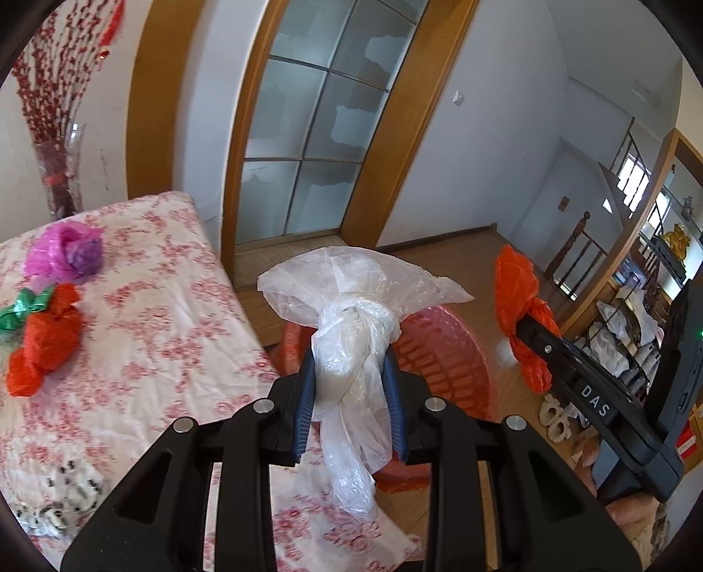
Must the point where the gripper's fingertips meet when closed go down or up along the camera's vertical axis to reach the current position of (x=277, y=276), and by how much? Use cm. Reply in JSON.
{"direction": "up", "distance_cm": 4.0}

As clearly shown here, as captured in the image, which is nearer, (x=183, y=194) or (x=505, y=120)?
(x=183, y=194)

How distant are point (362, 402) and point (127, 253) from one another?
0.350m

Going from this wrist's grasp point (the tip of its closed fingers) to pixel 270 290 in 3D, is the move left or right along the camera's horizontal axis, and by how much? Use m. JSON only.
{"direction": "left", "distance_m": 0.043}

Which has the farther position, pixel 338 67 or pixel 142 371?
pixel 338 67

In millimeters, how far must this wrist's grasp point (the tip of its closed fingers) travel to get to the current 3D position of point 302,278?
46

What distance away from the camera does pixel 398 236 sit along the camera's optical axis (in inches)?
76.60

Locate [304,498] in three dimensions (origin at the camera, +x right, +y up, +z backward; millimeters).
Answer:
(-34, -158, -155)

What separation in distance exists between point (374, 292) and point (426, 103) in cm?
148.5

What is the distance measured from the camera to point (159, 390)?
0.174 metres

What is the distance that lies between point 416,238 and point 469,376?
191.5cm

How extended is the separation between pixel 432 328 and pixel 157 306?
1.262ft

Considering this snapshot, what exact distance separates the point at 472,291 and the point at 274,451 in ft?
7.134

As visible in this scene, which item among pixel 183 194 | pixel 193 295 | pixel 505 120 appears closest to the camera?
pixel 193 295

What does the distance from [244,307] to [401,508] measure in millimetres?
1096

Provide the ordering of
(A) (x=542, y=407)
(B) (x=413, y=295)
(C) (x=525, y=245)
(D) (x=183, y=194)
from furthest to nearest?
(C) (x=525, y=245), (A) (x=542, y=407), (D) (x=183, y=194), (B) (x=413, y=295)

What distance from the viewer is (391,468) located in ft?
0.658

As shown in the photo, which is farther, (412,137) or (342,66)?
(412,137)

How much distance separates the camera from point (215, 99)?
61.2cm

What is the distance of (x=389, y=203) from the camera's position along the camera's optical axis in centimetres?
156.7

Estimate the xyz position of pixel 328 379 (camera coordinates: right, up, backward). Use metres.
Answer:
(-0.009, -0.039, -0.108)

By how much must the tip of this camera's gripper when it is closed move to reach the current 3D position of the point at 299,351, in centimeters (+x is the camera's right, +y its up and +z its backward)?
(-5.3, -3.2, -14.0)

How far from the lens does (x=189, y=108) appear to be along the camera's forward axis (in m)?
0.577

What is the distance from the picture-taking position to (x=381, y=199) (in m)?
1.589

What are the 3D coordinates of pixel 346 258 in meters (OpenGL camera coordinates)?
(-0.002, 0.014, -0.137)

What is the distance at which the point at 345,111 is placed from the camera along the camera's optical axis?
126.2 cm

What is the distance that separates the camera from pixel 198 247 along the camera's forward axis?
1.052 feet
